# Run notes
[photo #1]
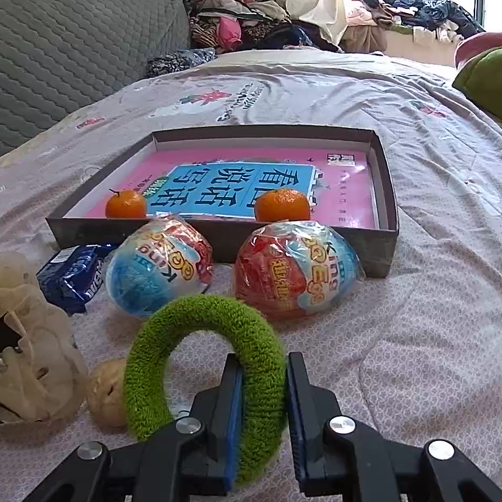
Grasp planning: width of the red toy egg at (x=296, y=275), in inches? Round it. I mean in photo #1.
3 in
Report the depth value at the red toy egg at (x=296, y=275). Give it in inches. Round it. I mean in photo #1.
6 in
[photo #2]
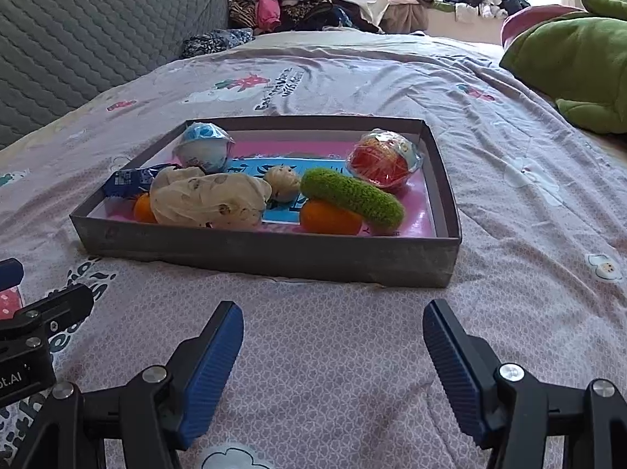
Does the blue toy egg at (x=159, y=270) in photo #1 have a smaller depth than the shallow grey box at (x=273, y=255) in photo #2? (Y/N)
Y
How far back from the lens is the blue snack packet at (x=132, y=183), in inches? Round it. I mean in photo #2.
10 in
